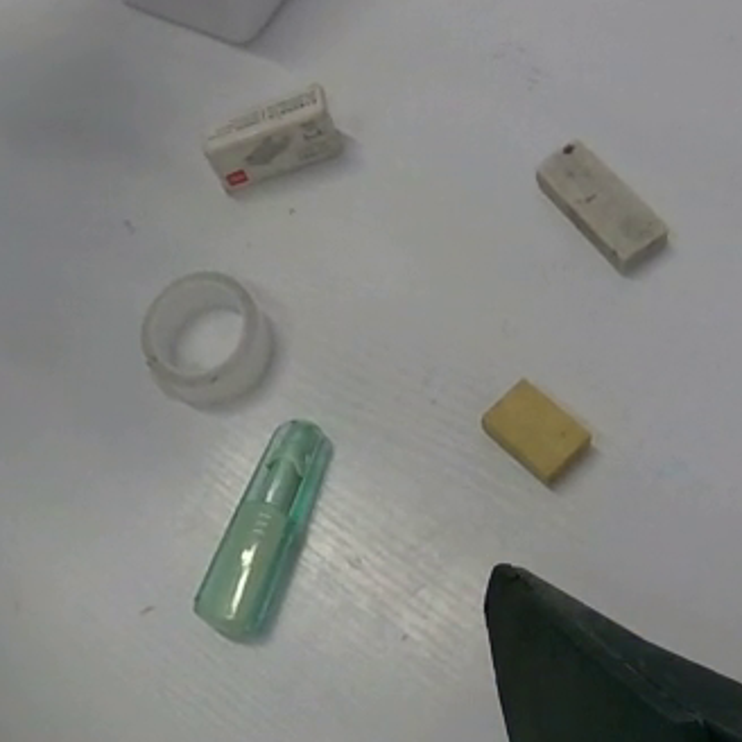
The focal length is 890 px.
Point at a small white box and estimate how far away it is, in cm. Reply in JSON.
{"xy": [292, 134], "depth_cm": 36.6}
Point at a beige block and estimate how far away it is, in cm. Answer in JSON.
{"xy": [528, 424], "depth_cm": 31.1}
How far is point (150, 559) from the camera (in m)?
0.350
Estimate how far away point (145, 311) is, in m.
0.387
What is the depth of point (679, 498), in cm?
29.9
